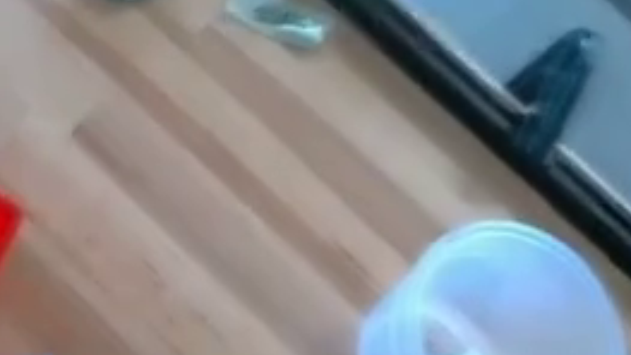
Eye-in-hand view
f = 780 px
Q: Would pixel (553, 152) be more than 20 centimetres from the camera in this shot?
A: yep
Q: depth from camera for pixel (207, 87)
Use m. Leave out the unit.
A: 0.450
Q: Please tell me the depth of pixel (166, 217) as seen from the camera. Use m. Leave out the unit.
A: 0.410
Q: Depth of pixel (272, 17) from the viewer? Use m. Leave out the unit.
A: 0.481
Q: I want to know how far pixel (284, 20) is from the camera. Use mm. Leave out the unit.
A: 483
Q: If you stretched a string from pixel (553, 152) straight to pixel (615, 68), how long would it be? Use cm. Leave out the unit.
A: 153.9
